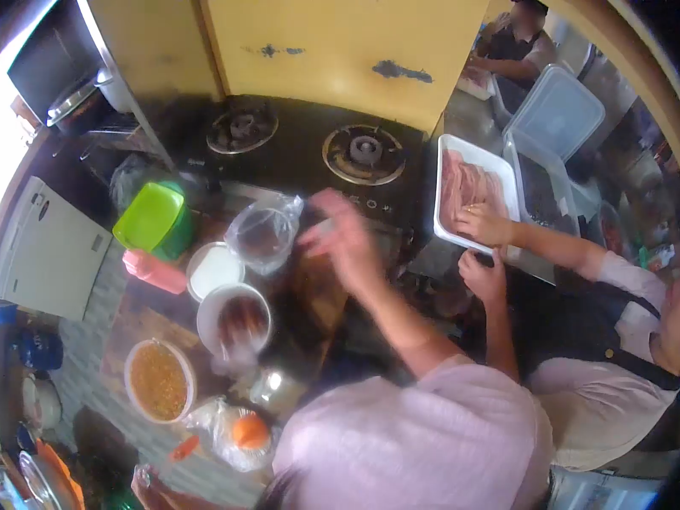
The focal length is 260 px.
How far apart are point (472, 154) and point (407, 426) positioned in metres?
0.674

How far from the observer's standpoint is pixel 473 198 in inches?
22.13

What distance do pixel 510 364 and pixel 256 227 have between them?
59.2 centimetres

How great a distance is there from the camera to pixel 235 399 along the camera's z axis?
0.522 metres

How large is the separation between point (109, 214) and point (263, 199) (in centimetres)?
147.9

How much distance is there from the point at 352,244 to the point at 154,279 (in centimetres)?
48.0

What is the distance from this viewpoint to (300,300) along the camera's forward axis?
2.072ft

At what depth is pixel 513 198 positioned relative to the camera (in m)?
0.544

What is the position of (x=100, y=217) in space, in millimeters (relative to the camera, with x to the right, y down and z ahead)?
(-1581, -274, 1179)

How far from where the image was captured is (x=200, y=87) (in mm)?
792

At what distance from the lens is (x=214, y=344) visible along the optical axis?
505 millimetres

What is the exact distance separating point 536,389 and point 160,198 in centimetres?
90.3

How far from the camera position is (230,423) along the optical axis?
0.491m

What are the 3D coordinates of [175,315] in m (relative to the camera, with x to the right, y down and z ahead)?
(-0.497, 0.180, 0.662)

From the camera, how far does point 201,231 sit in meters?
0.683

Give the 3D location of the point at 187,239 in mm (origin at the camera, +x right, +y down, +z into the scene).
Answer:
(-441, -48, 663)

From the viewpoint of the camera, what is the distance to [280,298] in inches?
25.00

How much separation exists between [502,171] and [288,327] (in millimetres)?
711
